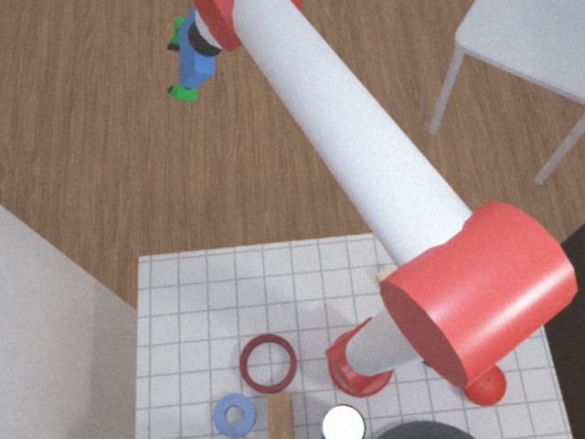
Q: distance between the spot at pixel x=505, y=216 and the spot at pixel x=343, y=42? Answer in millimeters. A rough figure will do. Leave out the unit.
1847
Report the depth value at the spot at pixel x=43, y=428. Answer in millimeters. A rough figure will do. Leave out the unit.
905
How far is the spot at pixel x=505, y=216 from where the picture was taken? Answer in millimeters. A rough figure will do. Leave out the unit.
351
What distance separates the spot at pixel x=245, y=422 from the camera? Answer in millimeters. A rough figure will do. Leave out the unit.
926
